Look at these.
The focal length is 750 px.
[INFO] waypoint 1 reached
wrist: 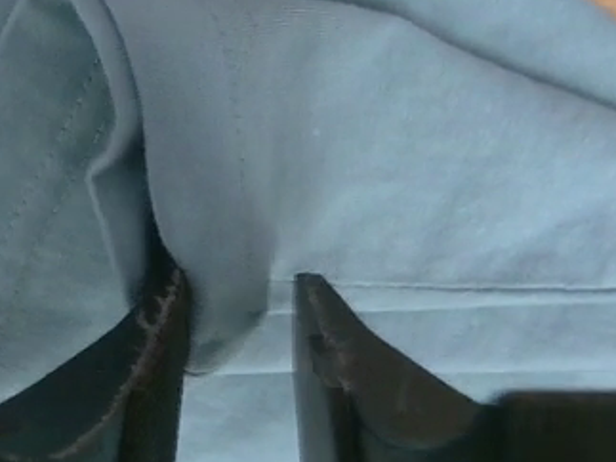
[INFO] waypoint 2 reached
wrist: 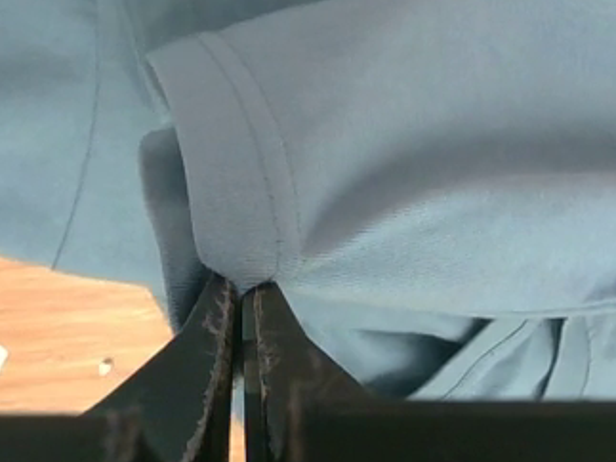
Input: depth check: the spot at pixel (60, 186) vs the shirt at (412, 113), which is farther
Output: The spot at pixel (60, 186).
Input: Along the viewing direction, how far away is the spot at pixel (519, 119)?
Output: Approx. 27.4 cm.
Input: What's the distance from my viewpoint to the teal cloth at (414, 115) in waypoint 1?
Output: Approx. 15.7 cm.
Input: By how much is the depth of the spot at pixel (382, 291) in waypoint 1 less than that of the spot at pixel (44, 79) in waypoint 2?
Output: 9.4 cm.
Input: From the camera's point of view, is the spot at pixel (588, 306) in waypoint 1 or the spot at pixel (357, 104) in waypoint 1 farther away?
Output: The spot at pixel (588, 306) in waypoint 1.
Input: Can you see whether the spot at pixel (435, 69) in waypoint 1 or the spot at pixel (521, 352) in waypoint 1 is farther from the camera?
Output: The spot at pixel (521, 352) in waypoint 1.
